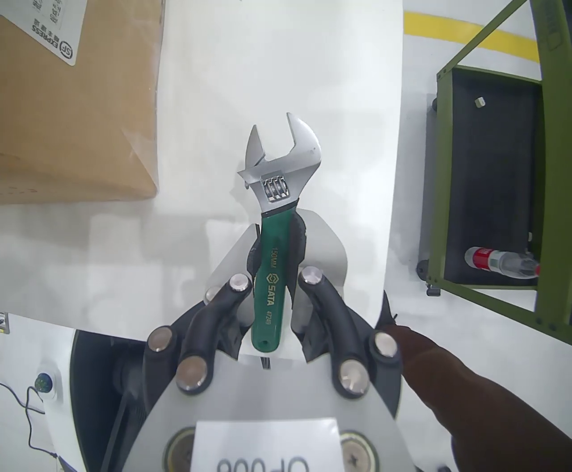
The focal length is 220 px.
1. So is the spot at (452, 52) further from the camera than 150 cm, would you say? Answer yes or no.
No
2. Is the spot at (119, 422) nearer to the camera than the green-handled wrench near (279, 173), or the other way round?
green-handled wrench near (279, 173)
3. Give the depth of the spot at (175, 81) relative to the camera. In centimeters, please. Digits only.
16.4
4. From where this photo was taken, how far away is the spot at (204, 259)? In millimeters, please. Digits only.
166
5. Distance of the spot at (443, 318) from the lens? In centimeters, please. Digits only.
74.1
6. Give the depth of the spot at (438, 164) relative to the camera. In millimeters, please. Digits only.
617
